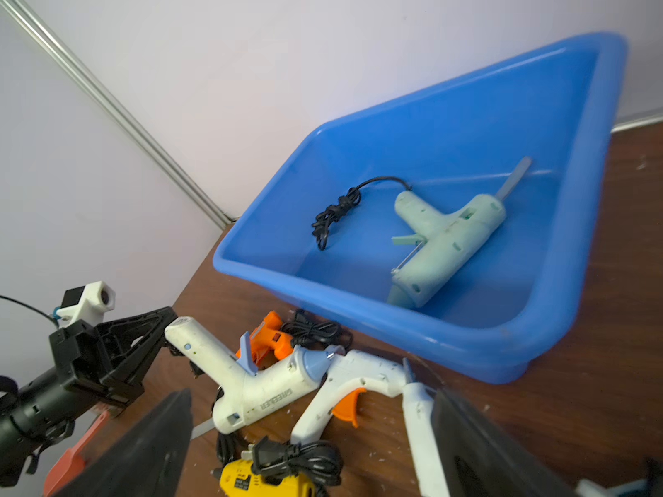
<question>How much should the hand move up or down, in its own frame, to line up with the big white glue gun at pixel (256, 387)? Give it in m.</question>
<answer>Shift 0.181 m down.</answer>
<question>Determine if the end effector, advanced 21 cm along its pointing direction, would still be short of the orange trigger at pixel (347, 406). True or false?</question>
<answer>false</answer>
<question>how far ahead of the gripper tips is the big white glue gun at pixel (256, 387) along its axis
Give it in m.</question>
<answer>Estimated 0.154 m.</answer>
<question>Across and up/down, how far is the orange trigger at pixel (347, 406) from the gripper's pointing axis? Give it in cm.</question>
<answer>It's 4.2 cm to the right and 16.9 cm down in the gripper's frame.</answer>
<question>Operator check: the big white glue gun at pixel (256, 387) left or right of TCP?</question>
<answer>I'm going with left.</answer>
